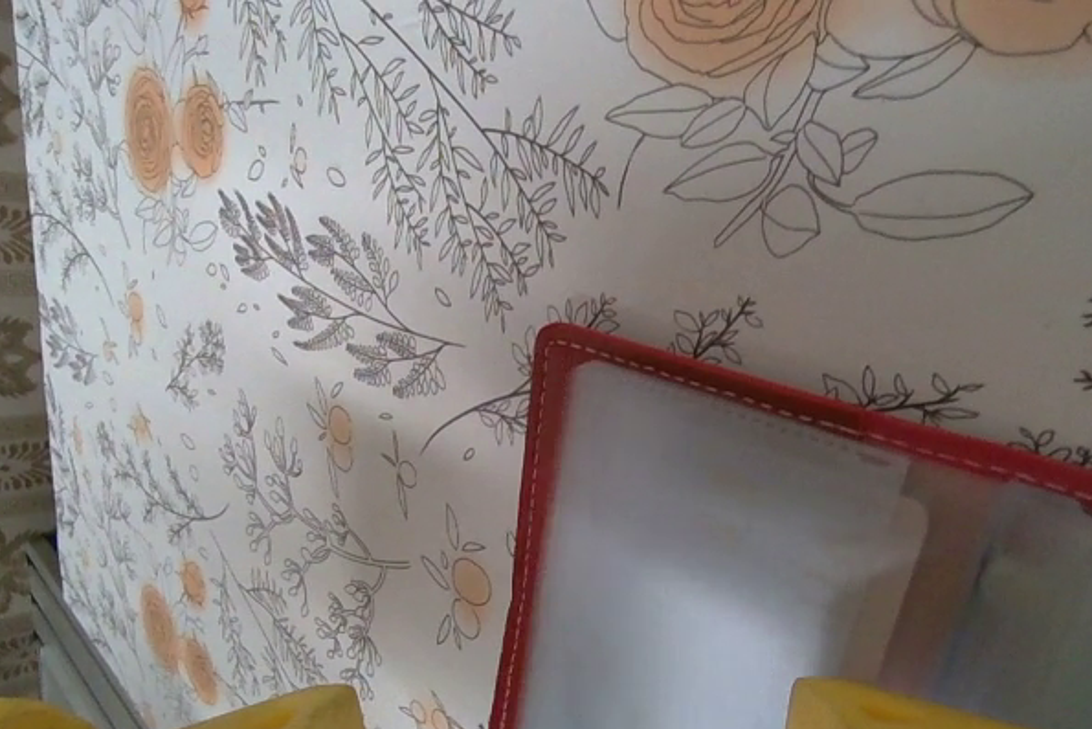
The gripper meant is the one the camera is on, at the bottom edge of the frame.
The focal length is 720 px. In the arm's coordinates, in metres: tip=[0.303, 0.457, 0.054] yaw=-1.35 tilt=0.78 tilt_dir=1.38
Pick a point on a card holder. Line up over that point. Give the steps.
Card holder: at (731, 533)
Going straight down, the gripper lands at: (696, 640)
Offset right in the image ≈ 0.005 m
Offset up in the image ≈ 0.019 m
Image right, in the arm's axes = (cos(yaw), sin(yaw)) = (cos(-1.35), sin(-1.35)) = (0.219, -0.976)
Image up, in the arm's axes = (-sin(yaw), cos(yaw)) = (0.976, 0.219)
Move = offset right × image right + offset up × image up = 0.005 × (0.219, -0.976) + 0.019 × (0.976, 0.219) = (0.020, -0.001) m
Target = tip + move = (0.303, 0.457) + (0.020, -0.001) = (0.323, 0.456) m
Length of the move = √(0.020² + (-0.001)²) = 0.02002 m
Lined up before moving (within 0.02 m)? 0.02002 ≥ 0.02, so no
